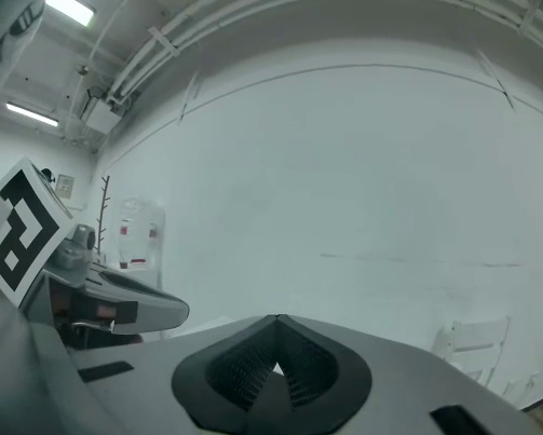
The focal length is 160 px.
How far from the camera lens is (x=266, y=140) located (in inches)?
31.80

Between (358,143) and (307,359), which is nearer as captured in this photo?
(307,359)

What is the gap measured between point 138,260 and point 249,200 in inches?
34.13

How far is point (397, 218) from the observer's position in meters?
0.518

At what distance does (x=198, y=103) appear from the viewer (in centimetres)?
113.7

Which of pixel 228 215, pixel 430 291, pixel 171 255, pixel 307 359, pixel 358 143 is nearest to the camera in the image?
pixel 307 359

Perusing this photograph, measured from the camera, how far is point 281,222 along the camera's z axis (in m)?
0.701

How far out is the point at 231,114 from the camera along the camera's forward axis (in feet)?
3.115

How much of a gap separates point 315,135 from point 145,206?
1.124 metres

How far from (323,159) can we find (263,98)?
1.853 ft

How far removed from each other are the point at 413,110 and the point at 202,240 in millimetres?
1261

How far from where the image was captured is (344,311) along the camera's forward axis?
1.726 feet

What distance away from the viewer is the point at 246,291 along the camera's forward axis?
2.322ft

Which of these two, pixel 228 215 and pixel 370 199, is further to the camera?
pixel 228 215

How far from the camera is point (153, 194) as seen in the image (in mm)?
1151

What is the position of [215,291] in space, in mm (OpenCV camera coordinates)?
(-297, 382, 776)

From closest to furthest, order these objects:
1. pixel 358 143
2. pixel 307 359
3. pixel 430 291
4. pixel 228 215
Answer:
pixel 307 359, pixel 430 291, pixel 358 143, pixel 228 215

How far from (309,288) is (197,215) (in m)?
0.723

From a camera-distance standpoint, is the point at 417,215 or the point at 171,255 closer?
the point at 417,215

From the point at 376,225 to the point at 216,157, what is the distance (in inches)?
35.38

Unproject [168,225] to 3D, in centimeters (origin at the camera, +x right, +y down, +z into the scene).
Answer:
(-69.1, 4.0, 101.0)

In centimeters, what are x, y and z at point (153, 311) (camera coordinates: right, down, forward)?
(-11.3, 8.6, 12.2)

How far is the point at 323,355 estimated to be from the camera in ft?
0.189
